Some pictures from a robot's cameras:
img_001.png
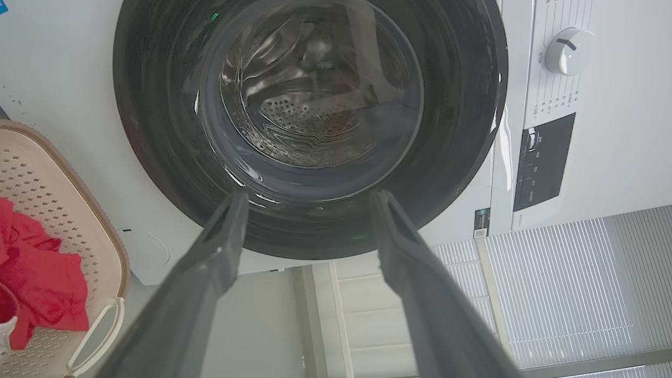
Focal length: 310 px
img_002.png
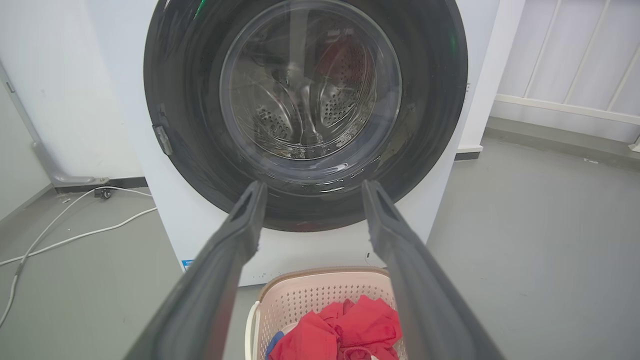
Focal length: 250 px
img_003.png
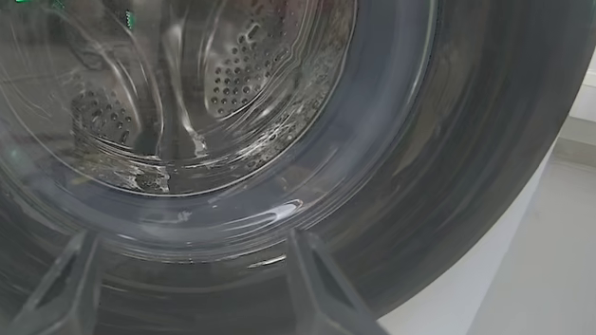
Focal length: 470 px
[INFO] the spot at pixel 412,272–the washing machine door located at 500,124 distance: 12 centimetres
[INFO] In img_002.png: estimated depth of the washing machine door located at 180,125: 37 centimetres
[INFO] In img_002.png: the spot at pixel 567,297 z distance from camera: 63 centimetres
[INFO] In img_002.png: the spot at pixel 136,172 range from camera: 105 centimetres
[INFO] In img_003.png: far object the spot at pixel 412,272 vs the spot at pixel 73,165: the spot at pixel 412,272
